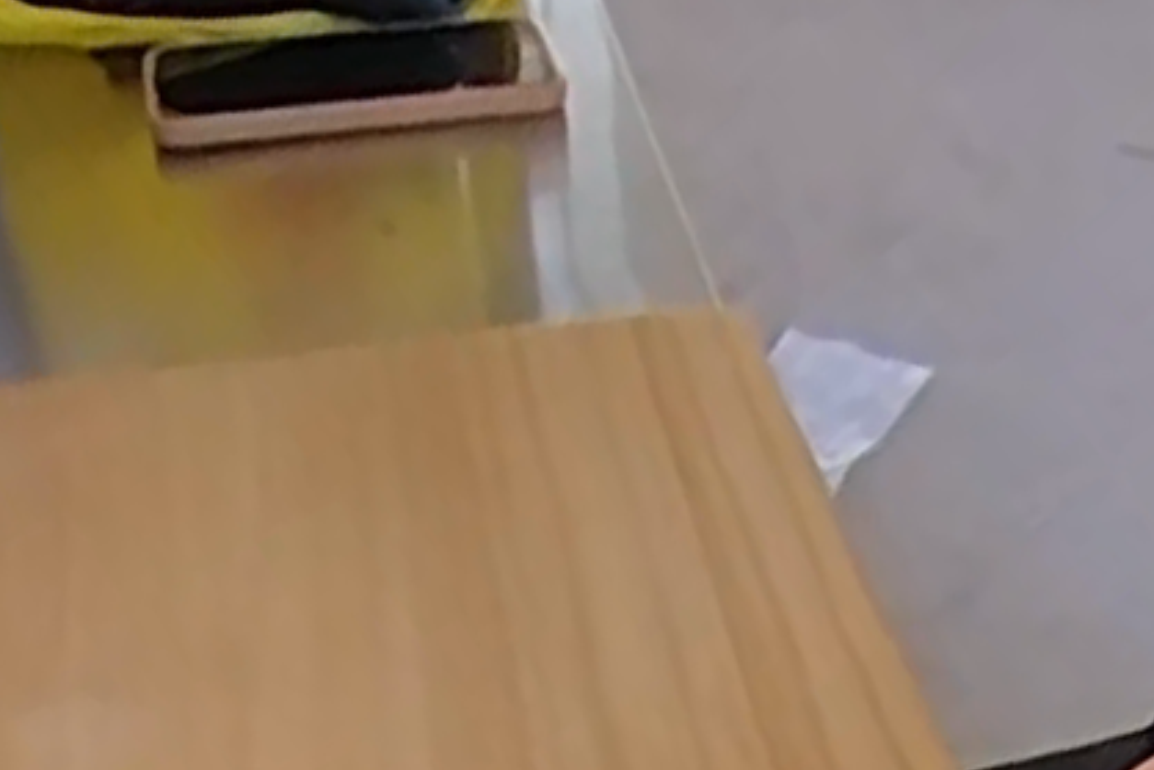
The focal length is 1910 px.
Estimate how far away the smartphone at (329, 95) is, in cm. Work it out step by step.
Edge pixels: (145, 105), (555, 65)
True span across the line of sight ≈ 16.9 cm
Apparent span = √((555 − 145)² + (105 − 65)²) = 412 px
Depth = focal length × true span ÷ apparent span = 1910 × 16.9 ÷ 412 = 78.3 cm
